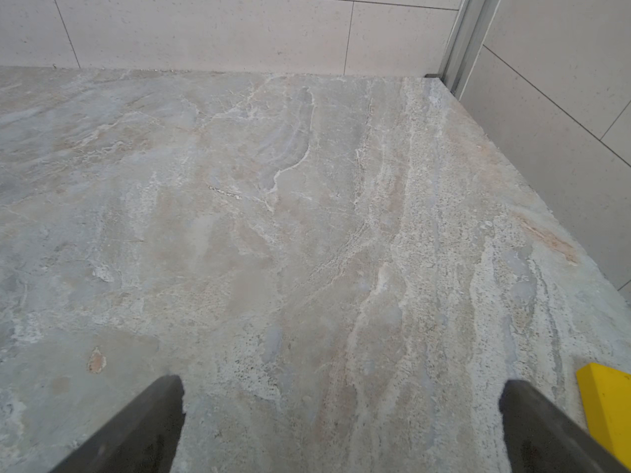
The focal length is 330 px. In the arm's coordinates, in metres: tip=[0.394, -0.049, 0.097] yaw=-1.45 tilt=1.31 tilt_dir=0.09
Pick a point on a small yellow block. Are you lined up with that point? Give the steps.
Small yellow block: pixel (624, 425)
Spot straight below the gripper: (321, 470)
Error right in the image ≈ 0.152 m
Error up in the image ≈ 0.019 m
Image right, in the arm's axes = (cos(yaw), sin(yaw)) = (cos(-1.45), sin(-1.45)) = (0.121, -0.993)
Image up, in the arm's axes = (-sin(yaw), cos(yaw)) = (0.993, 0.121)
Move = error right × image right + error up × image up = 0.152 × (0.121, -0.993) + 0.019 × (0.993, 0.121) = (0.037, -0.149) m
New position = tip + move = (0.394, -0.049) + (0.037, -0.149) = (0.431, -0.198) m
Distance to move = √(0.037² + (-0.149)²) = 0.154 m
Lined up (within 0.02 m)? 0.154 ≥ 0.02, so no
